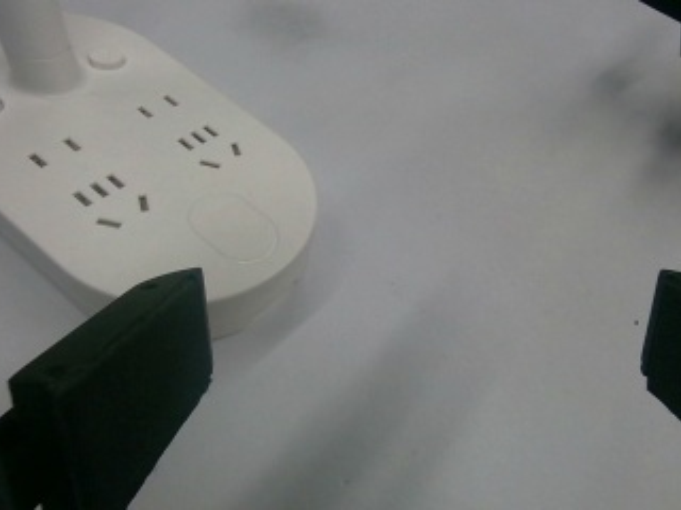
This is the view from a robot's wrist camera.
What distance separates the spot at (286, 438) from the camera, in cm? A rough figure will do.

Somewhere near 17 cm.

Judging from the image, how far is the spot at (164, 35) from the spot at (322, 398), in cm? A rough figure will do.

I'd say 23 cm.

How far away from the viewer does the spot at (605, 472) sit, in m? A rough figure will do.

It's roughly 0.18 m from the lens.

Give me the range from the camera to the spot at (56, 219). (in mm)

Maybe 163 mm.

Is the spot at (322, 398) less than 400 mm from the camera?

yes

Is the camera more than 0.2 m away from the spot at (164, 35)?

yes

